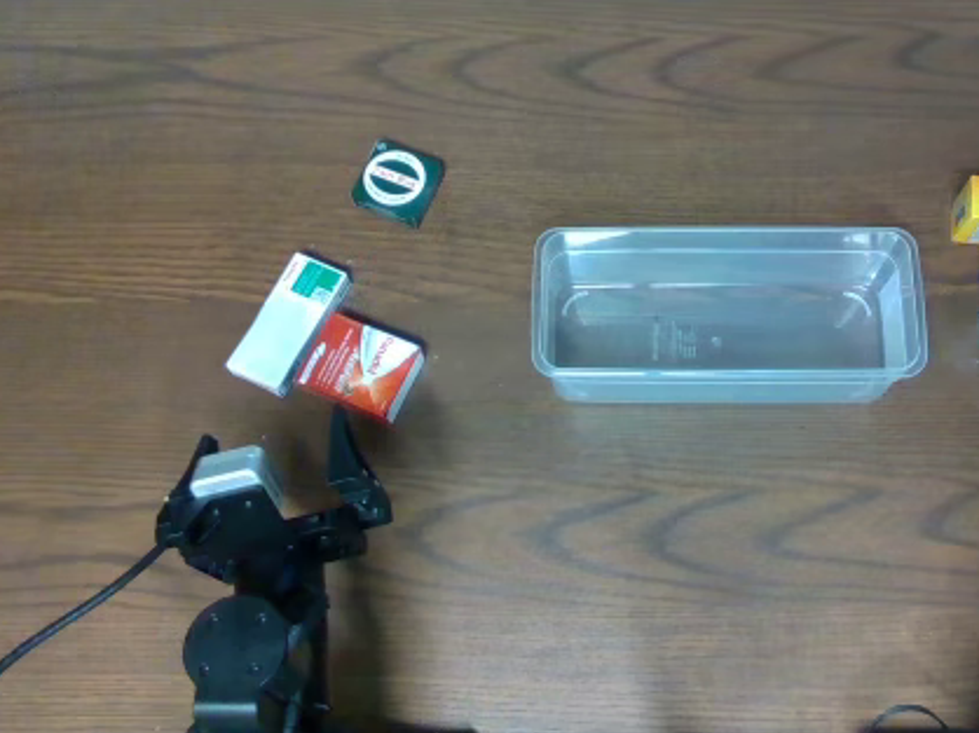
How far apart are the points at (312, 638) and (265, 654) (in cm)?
8.6
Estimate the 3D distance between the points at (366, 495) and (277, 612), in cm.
12.9
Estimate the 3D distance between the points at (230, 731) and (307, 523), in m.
0.136
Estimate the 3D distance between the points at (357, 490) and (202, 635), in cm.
14.7
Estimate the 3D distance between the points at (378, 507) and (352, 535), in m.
0.026
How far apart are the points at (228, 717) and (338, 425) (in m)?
0.219
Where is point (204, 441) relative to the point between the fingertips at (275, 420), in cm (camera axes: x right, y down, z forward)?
-4.5, 1.4, -1.3
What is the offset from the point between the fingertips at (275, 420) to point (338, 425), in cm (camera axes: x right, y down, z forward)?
5.1, 0.2, -2.4
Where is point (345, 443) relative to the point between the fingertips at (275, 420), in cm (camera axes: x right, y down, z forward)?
5.9, 1.4, -3.8
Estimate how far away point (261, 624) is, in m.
0.594
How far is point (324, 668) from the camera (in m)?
0.673
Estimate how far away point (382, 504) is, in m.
0.730
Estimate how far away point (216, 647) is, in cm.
58.8
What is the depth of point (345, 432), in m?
0.729
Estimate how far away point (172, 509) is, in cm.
69.9
